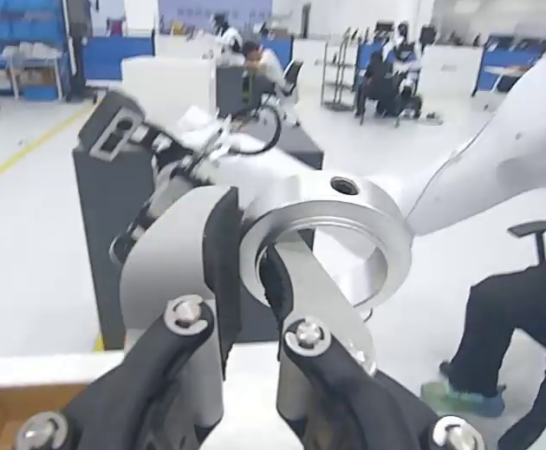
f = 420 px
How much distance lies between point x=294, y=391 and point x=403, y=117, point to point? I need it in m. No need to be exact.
6.8 m
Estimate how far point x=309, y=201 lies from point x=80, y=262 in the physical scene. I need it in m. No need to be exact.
2.6 m
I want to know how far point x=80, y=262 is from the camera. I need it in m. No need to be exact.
2.4 m
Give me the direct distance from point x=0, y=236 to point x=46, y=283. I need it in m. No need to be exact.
0.7 m
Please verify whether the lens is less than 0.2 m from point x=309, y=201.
Yes
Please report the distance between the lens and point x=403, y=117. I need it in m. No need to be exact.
6.3 m
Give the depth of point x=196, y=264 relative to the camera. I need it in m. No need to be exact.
0.1 m
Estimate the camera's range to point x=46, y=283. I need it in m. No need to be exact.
2.2 m
